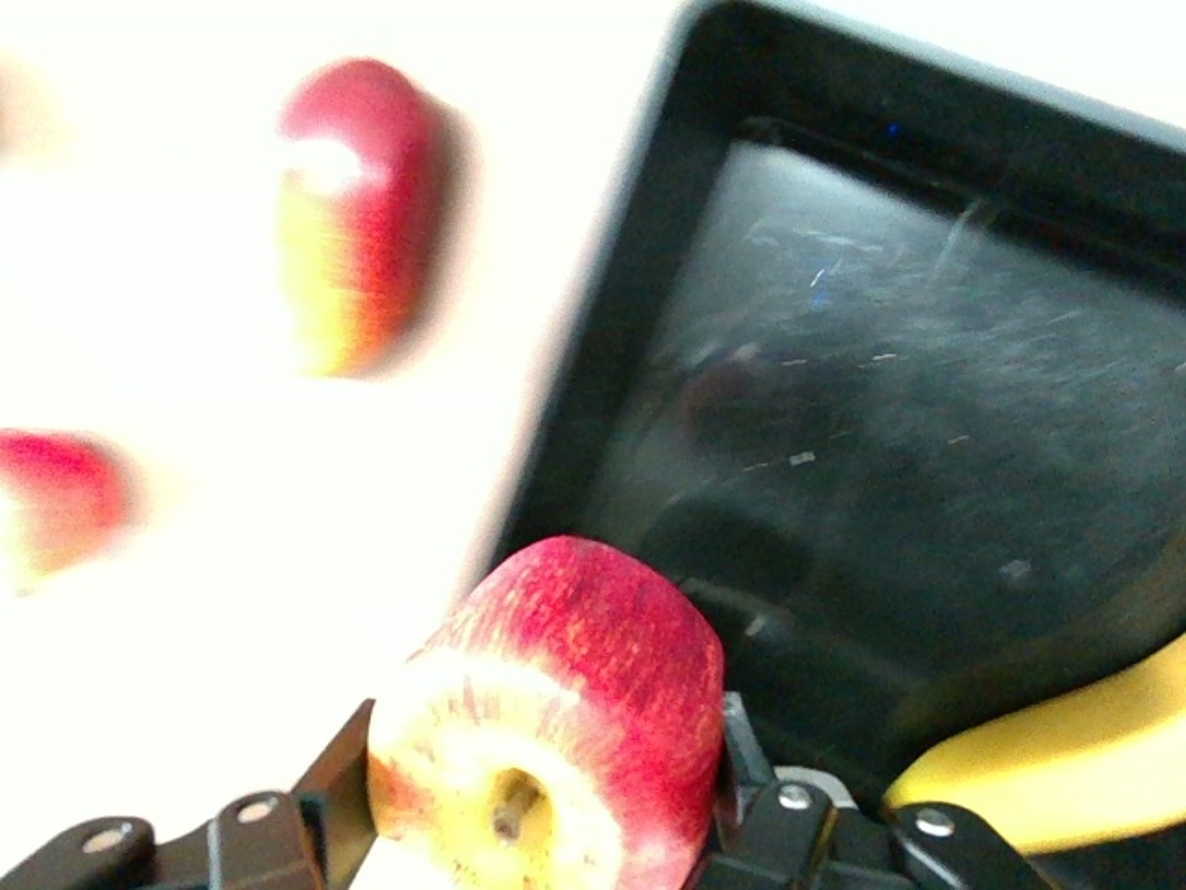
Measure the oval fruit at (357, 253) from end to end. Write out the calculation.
Actual size ≈ 10.8 cm
Edges: (355, 370), (362, 59)
Size in pixels = sqrt((362 - 355)^2 + (370 - 59)^2) = 311 px
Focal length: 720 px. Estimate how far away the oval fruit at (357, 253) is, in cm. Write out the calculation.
Depth = focal length * actual size / size in pixels = 720 * 10.8 / 311 = 25.0 cm
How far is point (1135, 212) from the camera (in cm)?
18.2
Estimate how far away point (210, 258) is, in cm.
31.3
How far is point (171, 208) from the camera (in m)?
0.311
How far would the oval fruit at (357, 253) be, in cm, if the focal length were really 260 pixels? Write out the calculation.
Depth = focal length * actual size / size in pixels = 260 * 10.8 / 311 = 9.0 cm
